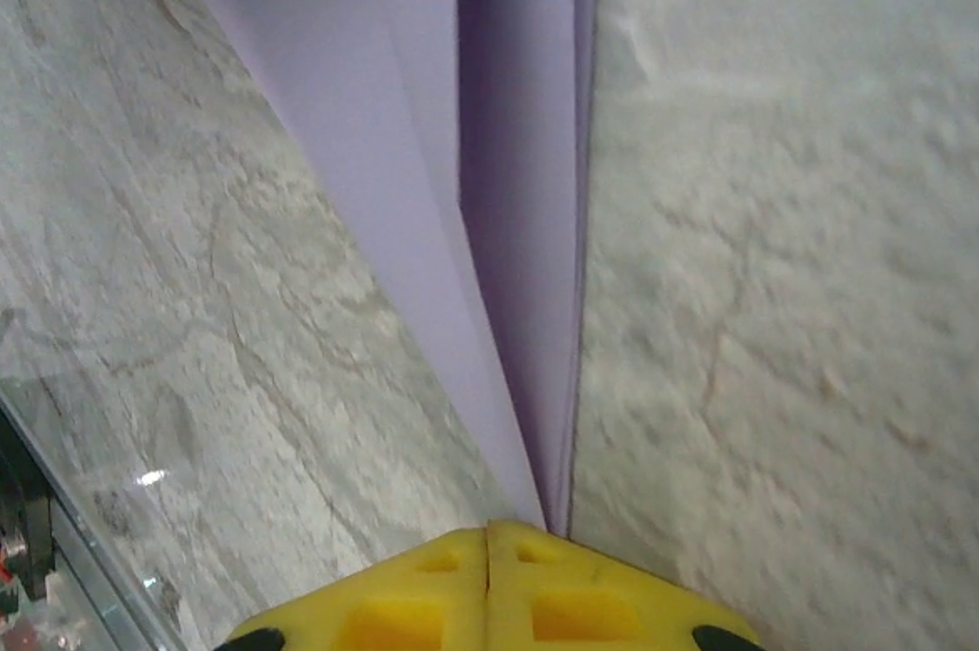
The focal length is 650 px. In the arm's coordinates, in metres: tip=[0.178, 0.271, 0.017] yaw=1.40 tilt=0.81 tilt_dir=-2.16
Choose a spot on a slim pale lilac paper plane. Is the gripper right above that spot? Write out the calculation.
Slim pale lilac paper plane: pixel (415, 42)
Where the gripper would land: (505, 549)
Error right in the picture: about -0.011 m
Error up in the picture: about 0.073 m
Picture right, in the arm's axes = (cos(yaw), sin(yaw)) = (cos(1.40), sin(1.40)) = (0.170, 0.985)
Picture up, in the arm's axes = (-sin(yaw), cos(yaw)) = (-0.985, 0.170)
Move = error right * picture right + error up * picture up = -0.011 * (0.170, 0.985) + 0.073 * (-0.985, 0.170) = (-0.074, 0.002) m
New position = tip + move = (0.178, 0.271) + (-0.074, 0.002) = (0.104, 0.273) m
Distance to move = sqrt((-0.074)^2 + 0.002^2) = 0.074 m
Lined up (within 0.02 m)? 0.074 >= 0.02, so no
